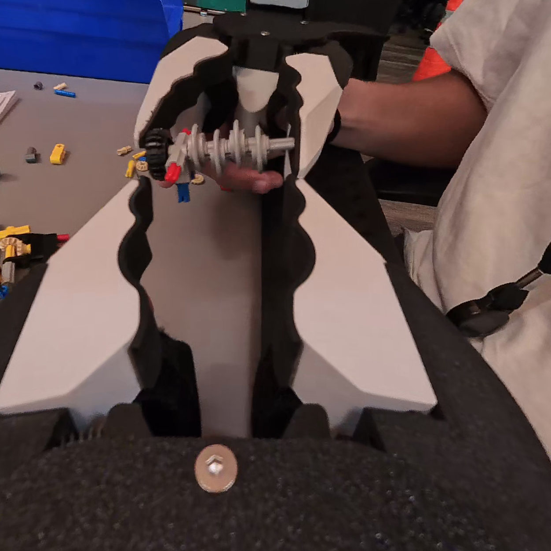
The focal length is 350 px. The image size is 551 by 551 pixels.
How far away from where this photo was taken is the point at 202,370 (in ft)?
0.657

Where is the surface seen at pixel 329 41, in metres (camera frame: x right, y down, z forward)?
(0.033, -0.145, 0.206)

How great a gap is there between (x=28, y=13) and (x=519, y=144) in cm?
47.7

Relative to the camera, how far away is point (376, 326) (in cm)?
8.3

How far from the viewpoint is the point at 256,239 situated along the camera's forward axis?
0.273 meters

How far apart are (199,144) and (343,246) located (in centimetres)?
6.8

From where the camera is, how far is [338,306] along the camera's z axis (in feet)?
0.281

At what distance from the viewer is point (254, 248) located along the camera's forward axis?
0.876 ft

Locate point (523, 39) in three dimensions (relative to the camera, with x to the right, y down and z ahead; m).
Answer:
(0.186, -0.182, 0.278)

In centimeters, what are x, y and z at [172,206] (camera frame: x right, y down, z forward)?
(-8.6, -5.7, 27.6)

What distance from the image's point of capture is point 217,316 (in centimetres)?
22.3

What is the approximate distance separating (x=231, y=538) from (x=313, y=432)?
2.0cm

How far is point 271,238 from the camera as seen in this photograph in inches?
10.09

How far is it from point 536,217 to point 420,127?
0.146 metres

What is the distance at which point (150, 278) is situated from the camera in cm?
22.8

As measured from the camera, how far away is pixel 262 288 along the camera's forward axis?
0.774ft

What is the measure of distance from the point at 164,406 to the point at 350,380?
136mm
